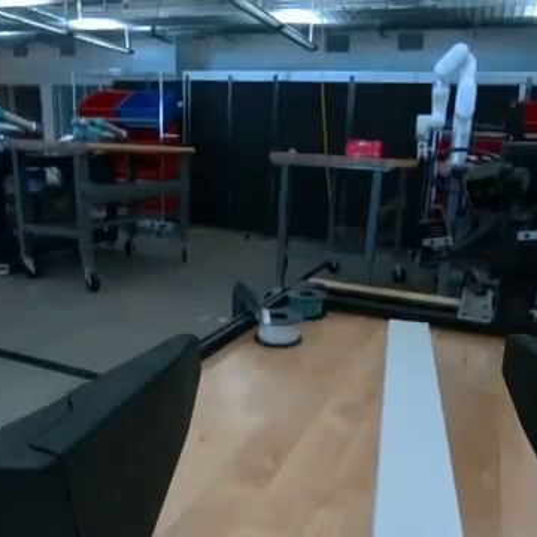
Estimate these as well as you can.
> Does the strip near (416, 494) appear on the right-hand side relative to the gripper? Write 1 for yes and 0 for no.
1
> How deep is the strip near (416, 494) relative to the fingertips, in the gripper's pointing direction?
roughly 169 mm
